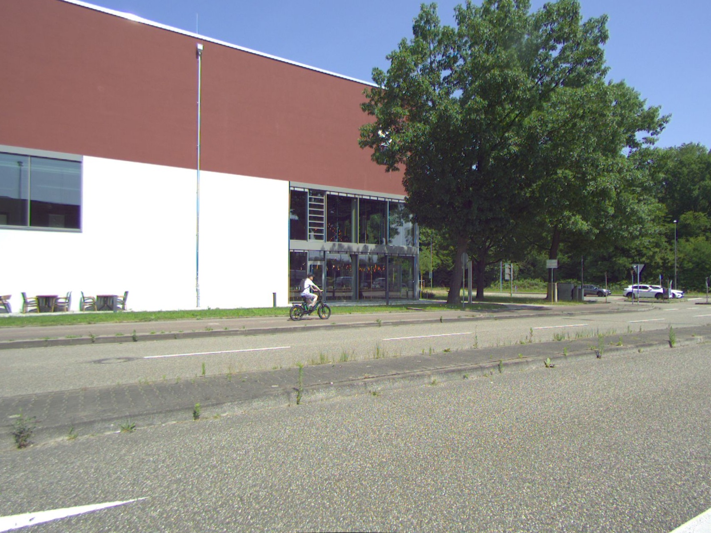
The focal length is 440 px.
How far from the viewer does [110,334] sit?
1150cm

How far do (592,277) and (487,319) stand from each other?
217 feet

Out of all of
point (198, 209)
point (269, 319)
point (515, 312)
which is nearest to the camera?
point (269, 319)

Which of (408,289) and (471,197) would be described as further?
(408,289)

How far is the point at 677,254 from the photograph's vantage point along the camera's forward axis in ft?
217

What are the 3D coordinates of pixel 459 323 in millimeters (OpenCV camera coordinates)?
(3650, 1918, 15423)

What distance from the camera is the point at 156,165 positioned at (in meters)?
22.7

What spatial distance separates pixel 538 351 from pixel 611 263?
73.3 m

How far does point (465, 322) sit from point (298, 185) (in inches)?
591

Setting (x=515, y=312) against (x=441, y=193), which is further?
(x=441, y=193)

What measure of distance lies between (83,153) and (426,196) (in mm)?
17510

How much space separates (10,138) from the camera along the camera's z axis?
19512 mm

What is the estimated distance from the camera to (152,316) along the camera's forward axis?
48.5 feet

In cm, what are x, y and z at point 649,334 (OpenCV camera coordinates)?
(627, 139, 942)

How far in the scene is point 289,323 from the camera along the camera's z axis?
14309mm

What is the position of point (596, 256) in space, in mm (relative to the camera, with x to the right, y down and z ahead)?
(40807, -1562, 74617)

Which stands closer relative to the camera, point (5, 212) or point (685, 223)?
point (5, 212)

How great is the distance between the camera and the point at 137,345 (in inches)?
384

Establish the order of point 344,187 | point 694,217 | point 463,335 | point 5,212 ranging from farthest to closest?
point 694,217 > point 5,212 > point 344,187 > point 463,335

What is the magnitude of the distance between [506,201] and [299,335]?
15.3 metres

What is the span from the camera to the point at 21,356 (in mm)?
8505

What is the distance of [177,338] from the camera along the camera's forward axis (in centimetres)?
1166

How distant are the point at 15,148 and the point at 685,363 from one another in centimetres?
2501
